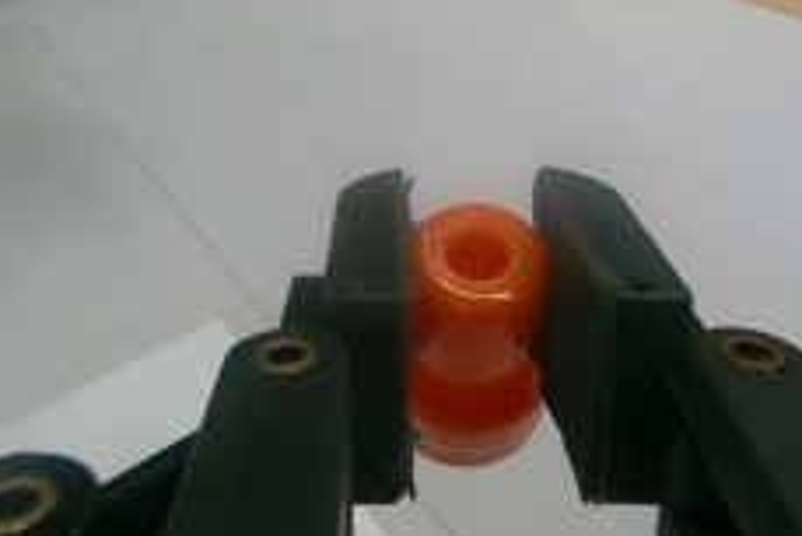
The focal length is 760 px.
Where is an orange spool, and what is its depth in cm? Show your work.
Location: (481, 257)
Endpoints: (476, 464), (482, 205)
Span in pixels = sqrt((482 - 476)^2 + (464 - 205)^2) = 259 px
Physical span ≈ 3.3 cm
Depth = focal length * physical span / span in pixels = 760 * 3.3 / 259 = 9.7 cm
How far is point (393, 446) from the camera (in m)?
0.077
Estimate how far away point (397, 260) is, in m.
0.080
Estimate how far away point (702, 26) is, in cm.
37.9
